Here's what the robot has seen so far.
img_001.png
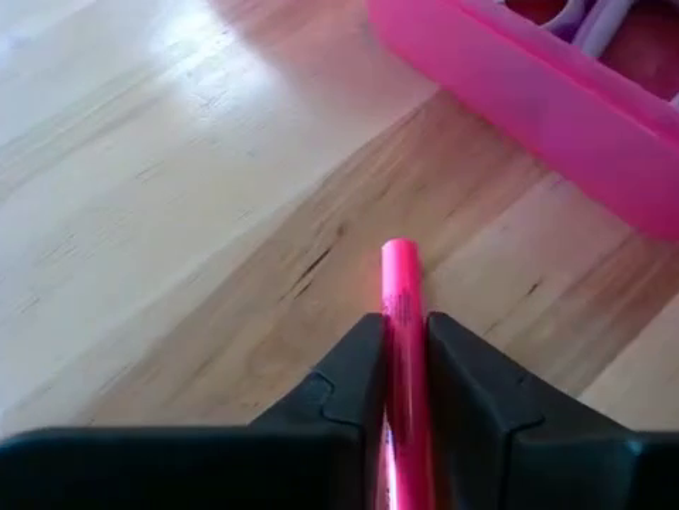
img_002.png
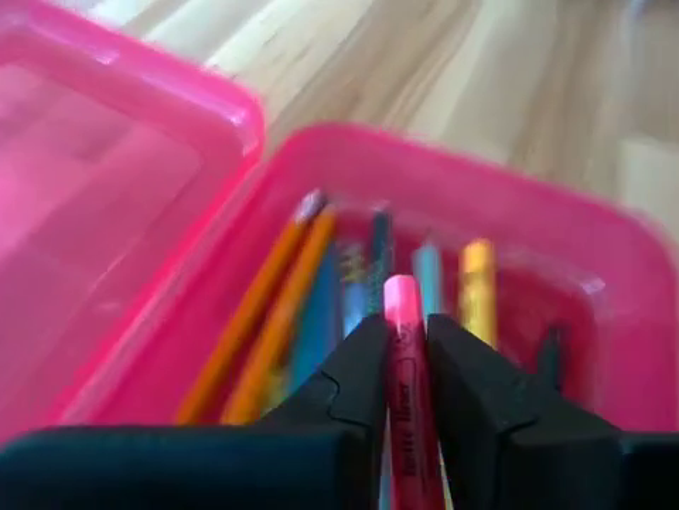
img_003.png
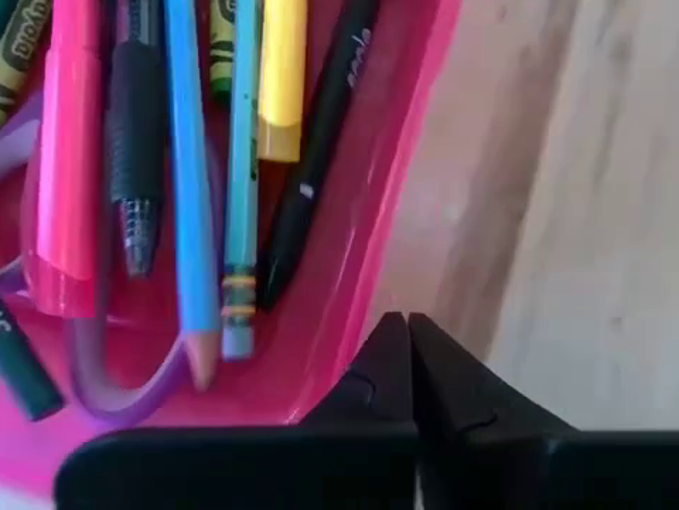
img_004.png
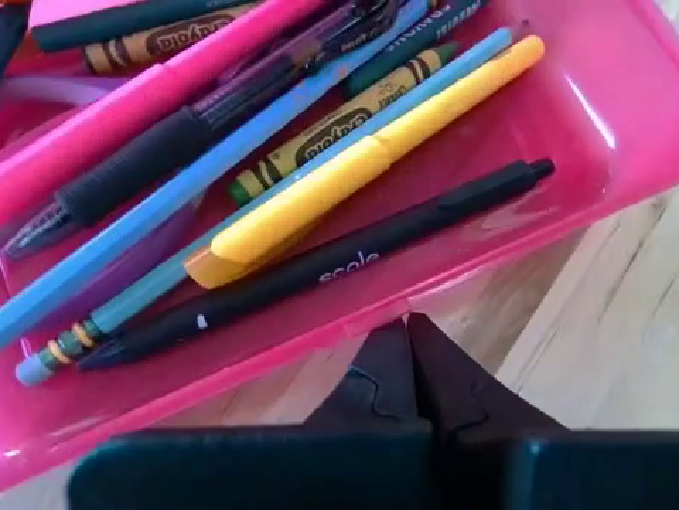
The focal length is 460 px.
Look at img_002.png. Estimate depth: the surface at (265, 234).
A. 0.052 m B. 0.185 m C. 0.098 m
B

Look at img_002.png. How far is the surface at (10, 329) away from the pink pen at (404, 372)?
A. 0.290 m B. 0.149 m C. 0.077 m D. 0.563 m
B

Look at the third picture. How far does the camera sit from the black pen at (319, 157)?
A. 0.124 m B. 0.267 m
A

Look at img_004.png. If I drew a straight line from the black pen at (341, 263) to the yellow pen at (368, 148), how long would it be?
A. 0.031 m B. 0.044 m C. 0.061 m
A

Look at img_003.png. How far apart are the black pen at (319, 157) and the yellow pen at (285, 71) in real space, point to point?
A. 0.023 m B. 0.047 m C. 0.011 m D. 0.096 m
A

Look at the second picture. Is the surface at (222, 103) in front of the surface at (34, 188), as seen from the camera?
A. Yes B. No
B

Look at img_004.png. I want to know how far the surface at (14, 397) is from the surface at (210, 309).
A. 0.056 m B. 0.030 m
A

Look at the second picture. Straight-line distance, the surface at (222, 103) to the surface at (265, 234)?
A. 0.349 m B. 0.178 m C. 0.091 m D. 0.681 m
C

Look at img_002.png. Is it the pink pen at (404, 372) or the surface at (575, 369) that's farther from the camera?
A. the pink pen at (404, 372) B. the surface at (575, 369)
B

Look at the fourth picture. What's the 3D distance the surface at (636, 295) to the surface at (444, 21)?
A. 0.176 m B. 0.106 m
B

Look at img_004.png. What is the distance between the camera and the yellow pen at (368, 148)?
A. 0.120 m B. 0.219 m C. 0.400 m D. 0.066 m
A

